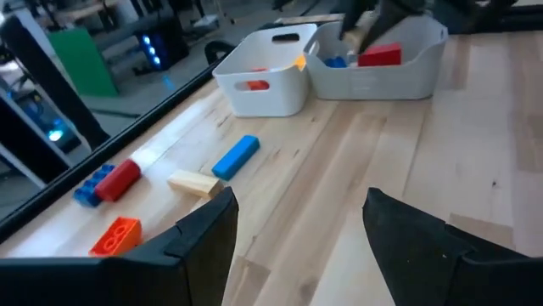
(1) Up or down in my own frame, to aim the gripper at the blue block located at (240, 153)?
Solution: down
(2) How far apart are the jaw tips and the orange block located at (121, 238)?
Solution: 26.8 cm
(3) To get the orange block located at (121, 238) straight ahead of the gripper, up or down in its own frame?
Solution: down
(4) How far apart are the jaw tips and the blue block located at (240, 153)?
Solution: 26.9 cm
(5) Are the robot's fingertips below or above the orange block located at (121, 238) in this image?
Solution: above
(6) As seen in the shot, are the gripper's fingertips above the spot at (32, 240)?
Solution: yes
